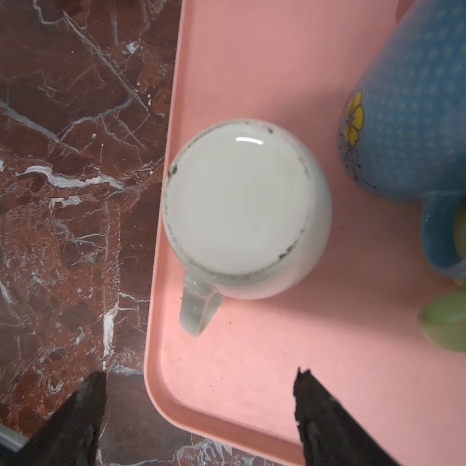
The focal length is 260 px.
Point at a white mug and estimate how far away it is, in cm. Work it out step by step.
Pixel: (246, 198)
Endpoints: (167, 235), (331, 208)
Size in the image = sqrt((331 - 167)^2 + (235 - 208)^2) = 166 px
Physical size ≈ 5.8 cm
Depth = focal length * physical size / size in the image = 260 * 5.8 / 166 = 9.1 cm
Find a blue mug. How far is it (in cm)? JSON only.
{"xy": [461, 112], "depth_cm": 9.2}
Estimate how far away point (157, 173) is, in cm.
21.7
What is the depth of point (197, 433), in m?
0.183
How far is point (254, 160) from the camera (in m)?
0.087
